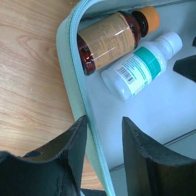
> distance left right from fingers to the orange cap at (151, 19) in centimeters?
5.0 centimetres to the right, approximately.
> What lateral correction lines the TCP up with the green label at (140, 67) in centimeters?
It comes to 3.8 centimetres to the right.
